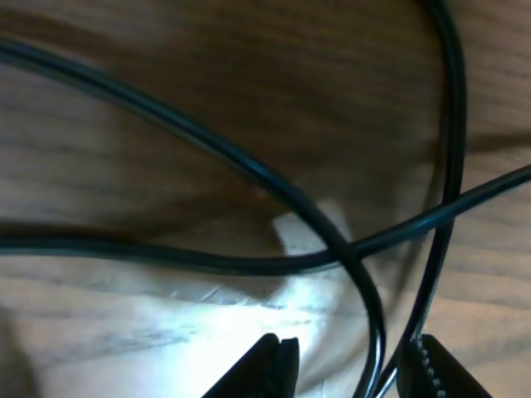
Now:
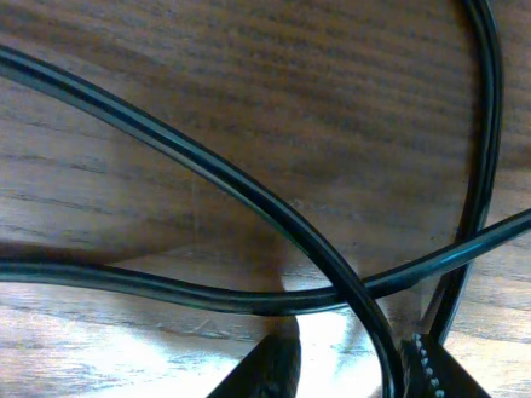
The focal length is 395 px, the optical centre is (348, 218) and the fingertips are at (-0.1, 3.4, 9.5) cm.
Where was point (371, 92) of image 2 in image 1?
[353, 89]
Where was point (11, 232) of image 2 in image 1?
[44, 213]
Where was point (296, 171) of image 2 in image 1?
[293, 157]
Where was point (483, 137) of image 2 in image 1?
[451, 125]
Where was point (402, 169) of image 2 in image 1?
[382, 154]
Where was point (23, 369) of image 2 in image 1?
[53, 337]
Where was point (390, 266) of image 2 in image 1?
[373, 231]
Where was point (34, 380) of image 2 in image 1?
[62, 347]
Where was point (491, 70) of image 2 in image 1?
[455, 69]
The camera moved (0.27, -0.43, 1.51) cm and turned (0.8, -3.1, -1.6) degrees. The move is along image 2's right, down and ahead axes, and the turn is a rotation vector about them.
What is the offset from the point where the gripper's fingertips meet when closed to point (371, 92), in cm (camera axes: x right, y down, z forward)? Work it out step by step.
Same point in image 1: (353, 89)
Lens distortion: small
Without the rotation = (353, 89) rotated by (-0.8, 3.1, 1.6) degrees = (378, 95)
Shift in x = 378 - 371 = 7 px, too small to triangulate
Depth by eye ≈ 7.8 cm
Right of the camera = (x - centre x) · depth / focal length = (371 - 348) · 7.8 / 395 = 0.5 cm
Down from the camera = (y - centre y) · depth / focal length = (92 - 218) · 7.8 / 395 = -2.5 cm
Offset = (right, down, depth) - fingertips = (0.5, -2.5, 7.8) - (-0.1, 3.4, 9.5) = (0.6, -5.9, -1.7) cm
Is that point where the fingertips would close? no
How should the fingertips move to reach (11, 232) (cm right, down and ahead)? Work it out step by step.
Same point in image 1: (44, 213)
Lens distortion: small
Without the rotation = (44, 213) rotated by (-0.8, 3.1, 1.6) degrees = (77, 211)
Shift in x = 77 - 11 = 66 px
Pixels from centre = 77 - 348 = -271 px
Depth = (focal length · move right - pixels from centre · move ahead) / shift = (395 · 0.27 - (-271) · 1.51) / 66 = (106.65 - (-409.21)) / 66 = 515.86 / 66 = 7.8 cm
Right of the camera = (x - centre x) · depth / focal length = (11 - 348) · 7.8 / 395 = -6.7 cm
Down from the camera = (y - centre y) · depth / focal length = (232 - 218) · 7.8 / 395 = 0.3 cm
Offset = (right, down, depth) - fingertips = (-6.7, 0.3, 7.8) - (-0.1, 3.4, 9.5) = (-6.6, -3.1, -1.7) cm
Is that point where the fingertips would close? no
